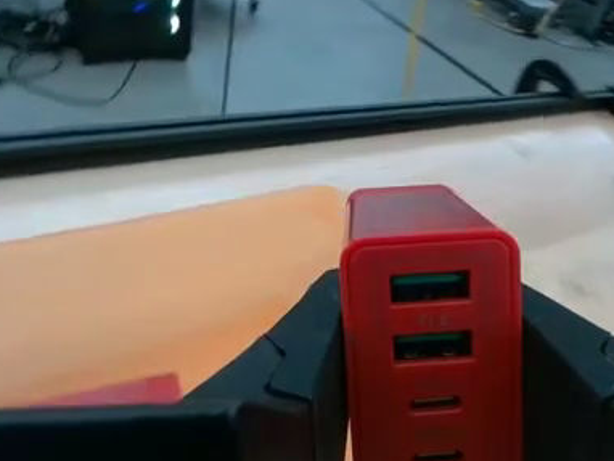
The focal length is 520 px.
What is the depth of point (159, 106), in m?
2.05
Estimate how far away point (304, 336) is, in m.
0.08
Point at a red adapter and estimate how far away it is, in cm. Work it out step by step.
Pixel: (428, 325)
Edge pixels: (344, 333), (519, 333)
Size in the image = 519 - 344 = 175 px
Actual size: about 2.7 cm
Distance from the camera = focal length * actual size / size in the image = 520 * 2.7 / 175 = 8.0 cm
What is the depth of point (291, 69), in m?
2.60
